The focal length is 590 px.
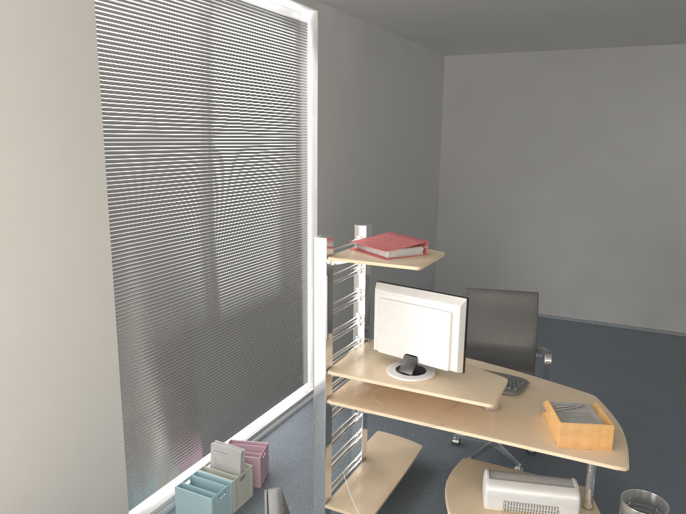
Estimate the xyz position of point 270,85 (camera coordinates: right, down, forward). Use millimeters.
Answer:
(-481, -1136, 3928)

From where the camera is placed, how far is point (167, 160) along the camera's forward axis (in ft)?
10.3

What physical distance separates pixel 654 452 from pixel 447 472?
4.80ft

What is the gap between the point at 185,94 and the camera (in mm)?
3213

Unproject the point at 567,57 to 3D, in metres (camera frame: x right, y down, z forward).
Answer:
(2.42, -2.14, 6.39)

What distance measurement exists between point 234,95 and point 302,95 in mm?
813

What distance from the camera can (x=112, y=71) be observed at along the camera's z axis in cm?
276

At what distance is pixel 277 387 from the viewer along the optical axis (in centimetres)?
440

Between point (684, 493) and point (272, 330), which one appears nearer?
point (684, 493)

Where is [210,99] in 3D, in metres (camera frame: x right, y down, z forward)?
(-0.76, -0.91, 3.41)

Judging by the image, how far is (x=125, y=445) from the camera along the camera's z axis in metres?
3.08

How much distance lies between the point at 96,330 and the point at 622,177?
18.4 ft

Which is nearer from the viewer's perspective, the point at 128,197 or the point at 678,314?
the point at 128,197

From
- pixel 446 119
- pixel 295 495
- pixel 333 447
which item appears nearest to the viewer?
pixel 295 495

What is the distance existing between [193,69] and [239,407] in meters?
2.16

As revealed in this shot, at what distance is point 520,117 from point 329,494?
500 centimetres

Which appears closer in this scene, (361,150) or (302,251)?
(302,251)

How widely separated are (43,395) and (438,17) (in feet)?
12.8

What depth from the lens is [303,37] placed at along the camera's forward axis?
4246 millimetres

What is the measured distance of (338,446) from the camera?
4.00 metres

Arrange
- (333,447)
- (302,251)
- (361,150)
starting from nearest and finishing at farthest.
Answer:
(333,447), (302,251), (361,150)

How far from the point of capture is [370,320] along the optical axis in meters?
5.72

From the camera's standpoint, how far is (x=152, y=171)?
10.0ft
